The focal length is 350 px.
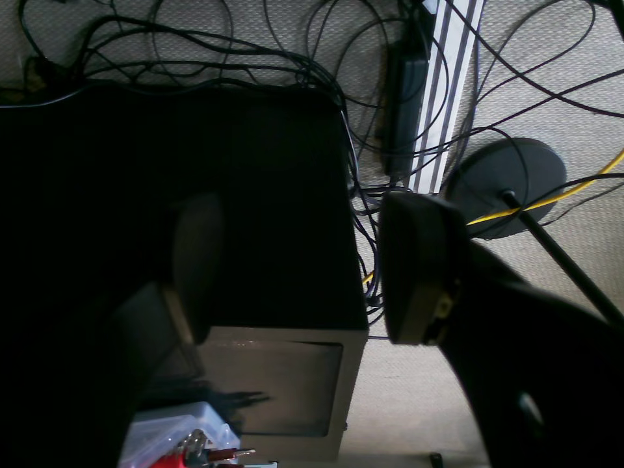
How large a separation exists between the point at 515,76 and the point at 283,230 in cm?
54.2

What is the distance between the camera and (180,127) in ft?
1.440

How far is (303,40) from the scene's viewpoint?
55.1cm

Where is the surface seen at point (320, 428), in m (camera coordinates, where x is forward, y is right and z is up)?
(0.292, 0.007, -0.162)

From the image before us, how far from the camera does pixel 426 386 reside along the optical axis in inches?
46.64

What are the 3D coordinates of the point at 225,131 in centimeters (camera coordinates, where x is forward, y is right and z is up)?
(43.2, -10.6, 12.5)

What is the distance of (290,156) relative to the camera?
38.3cm

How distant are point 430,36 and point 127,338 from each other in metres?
0.585

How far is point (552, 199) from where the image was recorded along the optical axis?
686 millimetres

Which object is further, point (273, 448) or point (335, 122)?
point (335, 122)

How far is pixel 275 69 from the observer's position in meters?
0.577

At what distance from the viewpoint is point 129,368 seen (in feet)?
0.235

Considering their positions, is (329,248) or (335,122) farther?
(335,122)

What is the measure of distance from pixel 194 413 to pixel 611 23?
0.775 metres

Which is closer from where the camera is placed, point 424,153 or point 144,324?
point 144,324

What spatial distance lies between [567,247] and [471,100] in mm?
474

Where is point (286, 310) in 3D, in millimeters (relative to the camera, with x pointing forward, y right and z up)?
(221, -16, -48)

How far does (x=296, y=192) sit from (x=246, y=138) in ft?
0.441

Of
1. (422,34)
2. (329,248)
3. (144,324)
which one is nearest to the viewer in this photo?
(144,324)

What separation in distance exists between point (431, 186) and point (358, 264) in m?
0.488

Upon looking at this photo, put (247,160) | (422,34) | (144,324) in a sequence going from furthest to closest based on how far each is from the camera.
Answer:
(422,34), (247,160), (144,324)

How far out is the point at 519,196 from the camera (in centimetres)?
68.9

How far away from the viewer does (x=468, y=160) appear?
2.169 ft
